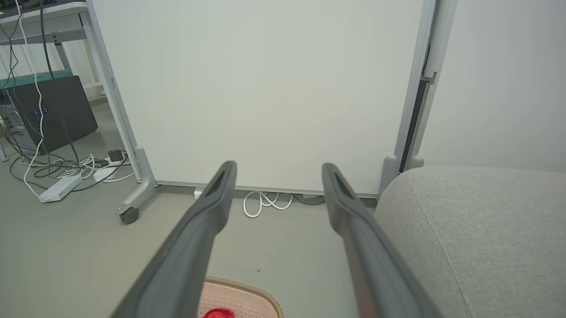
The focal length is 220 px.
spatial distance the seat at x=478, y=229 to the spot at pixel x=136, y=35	0.943 meters.
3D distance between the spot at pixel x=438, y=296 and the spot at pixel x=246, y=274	0.501 meters.
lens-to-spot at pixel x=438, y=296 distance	0.239 meters.
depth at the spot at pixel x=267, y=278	0.606 meters.
